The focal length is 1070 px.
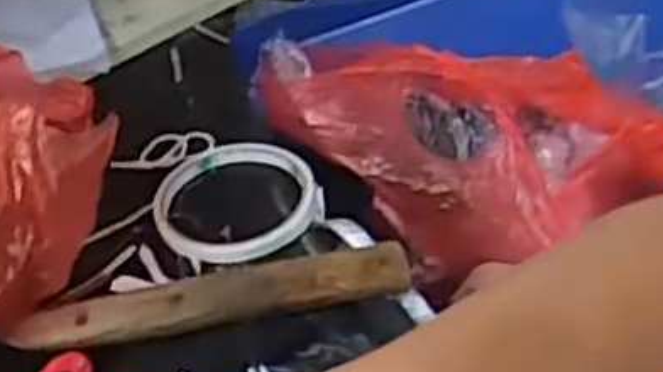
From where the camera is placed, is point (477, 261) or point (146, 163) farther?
point (477, 261)

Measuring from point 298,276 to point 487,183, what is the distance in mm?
235

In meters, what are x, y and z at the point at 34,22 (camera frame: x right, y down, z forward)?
(-0.186, -0.102, 0.674)

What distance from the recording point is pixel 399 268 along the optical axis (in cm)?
51.9

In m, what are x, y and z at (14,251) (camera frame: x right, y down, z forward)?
(-0.136, 0.028, 0.461)

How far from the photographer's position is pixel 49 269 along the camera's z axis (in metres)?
0.486

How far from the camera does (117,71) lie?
2.209 ft

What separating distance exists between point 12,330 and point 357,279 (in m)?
0.160

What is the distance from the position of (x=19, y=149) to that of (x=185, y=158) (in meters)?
0.163

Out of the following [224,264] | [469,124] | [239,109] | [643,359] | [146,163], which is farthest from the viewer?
[469,124]

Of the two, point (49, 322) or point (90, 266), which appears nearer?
point (49, 322)

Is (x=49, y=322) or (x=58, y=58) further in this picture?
(x=58, y=58)

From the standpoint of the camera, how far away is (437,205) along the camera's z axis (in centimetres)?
71.3

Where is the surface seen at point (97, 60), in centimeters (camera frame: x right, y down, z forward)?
(-14.6, -7.9, 67.0)

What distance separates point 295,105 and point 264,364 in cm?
28.7

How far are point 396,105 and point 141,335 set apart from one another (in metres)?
0.310

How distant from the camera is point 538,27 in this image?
3.227 feet

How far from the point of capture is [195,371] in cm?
48.8

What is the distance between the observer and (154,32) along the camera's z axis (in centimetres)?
70.6

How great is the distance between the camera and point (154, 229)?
56.4cm

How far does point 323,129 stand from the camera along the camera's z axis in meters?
0.734

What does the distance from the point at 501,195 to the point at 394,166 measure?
7.4 cm

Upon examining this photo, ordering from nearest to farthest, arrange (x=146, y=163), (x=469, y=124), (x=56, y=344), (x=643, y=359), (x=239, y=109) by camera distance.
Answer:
(x=643, y=359) < (x=56, y=344) < (x=146, y=163) < (x=239, y=109) < (x=469, y=124)
